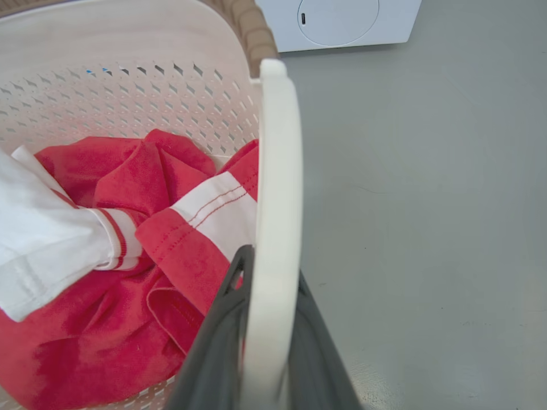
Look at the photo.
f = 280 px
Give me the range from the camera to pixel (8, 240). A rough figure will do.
0.12 metres.
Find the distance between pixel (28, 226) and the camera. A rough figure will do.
0.13 metres.
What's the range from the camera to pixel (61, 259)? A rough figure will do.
0.13 metres.
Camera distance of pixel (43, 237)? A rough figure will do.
0.13 metres.
